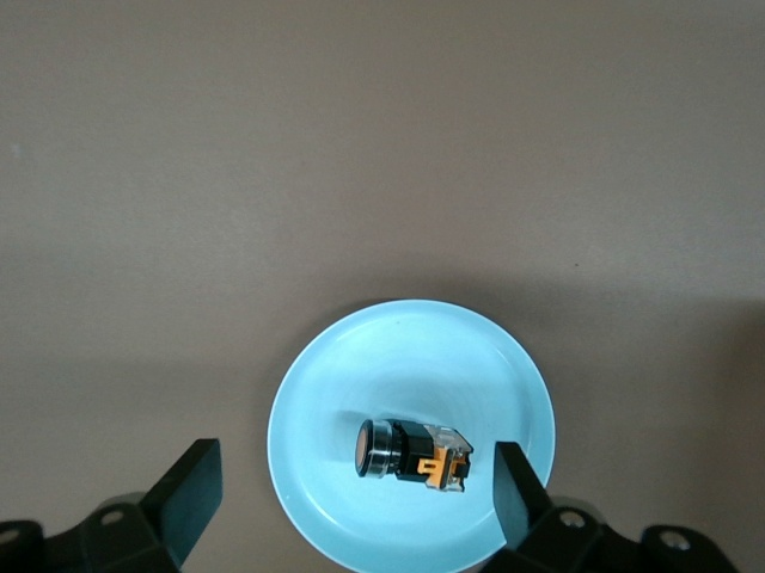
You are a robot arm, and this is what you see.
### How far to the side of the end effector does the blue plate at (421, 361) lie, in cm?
right 3.3 cm

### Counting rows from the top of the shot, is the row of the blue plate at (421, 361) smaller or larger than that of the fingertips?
smaller

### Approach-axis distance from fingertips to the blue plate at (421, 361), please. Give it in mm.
144 mm

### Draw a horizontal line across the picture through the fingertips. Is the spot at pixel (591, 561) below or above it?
below

